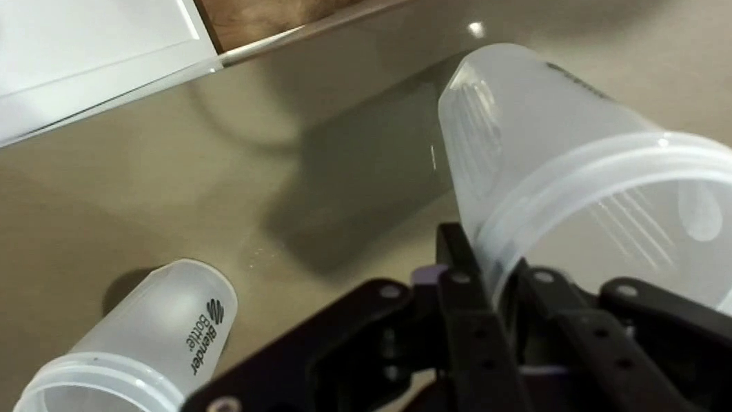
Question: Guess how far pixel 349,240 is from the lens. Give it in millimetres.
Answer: 364 millimetres

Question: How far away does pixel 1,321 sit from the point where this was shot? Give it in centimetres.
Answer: 42.5 centimetres

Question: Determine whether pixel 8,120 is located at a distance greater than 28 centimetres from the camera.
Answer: Yes

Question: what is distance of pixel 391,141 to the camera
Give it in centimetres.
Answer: 33.0 centimetres

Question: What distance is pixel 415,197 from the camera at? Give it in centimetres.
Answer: 34.5 centimetres

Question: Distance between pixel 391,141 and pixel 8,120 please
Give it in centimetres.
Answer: 47.1 centimetres

